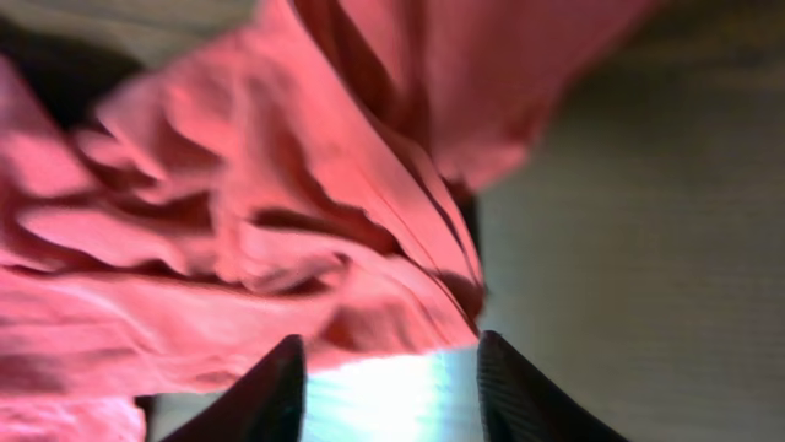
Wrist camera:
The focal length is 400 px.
Up-down offset from the TCP line to the ribbed coral cloth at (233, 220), per the wrist camera (inches)?
0.5 inches up.
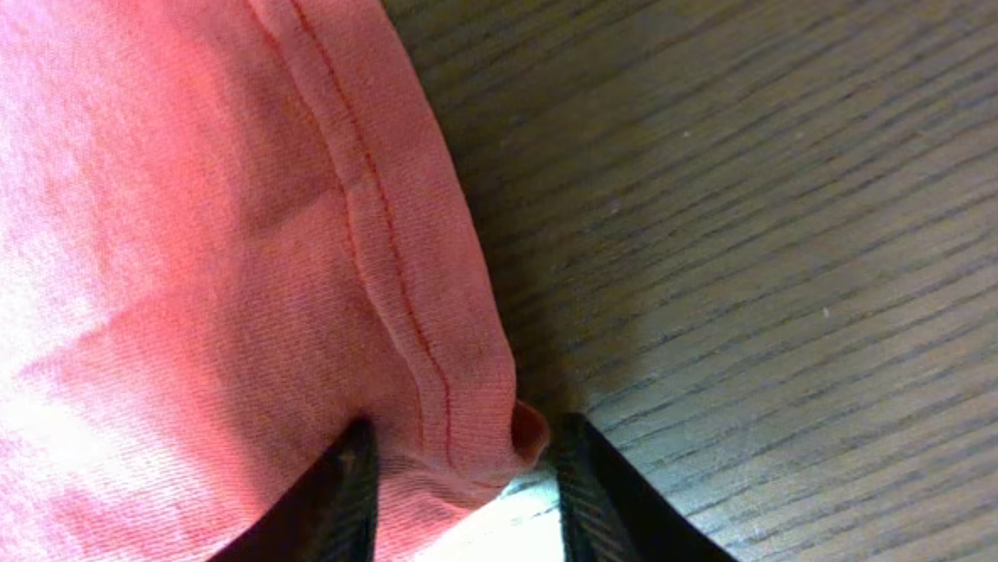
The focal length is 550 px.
Up-down offset from the TCP line to the ribbed coral cloth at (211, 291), per the wrist camera?
1: 1.1 inches down
2: 1.1 inches up
2
